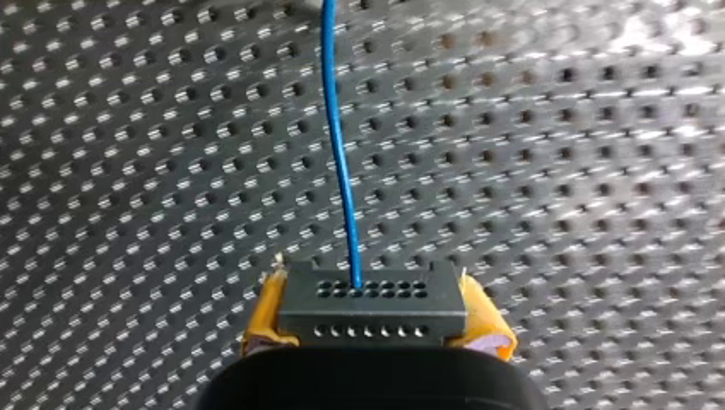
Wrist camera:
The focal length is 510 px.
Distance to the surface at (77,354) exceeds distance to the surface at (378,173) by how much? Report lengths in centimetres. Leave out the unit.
5.9

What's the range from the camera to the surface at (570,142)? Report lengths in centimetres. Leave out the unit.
26.8

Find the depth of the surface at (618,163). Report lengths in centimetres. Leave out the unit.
26.8

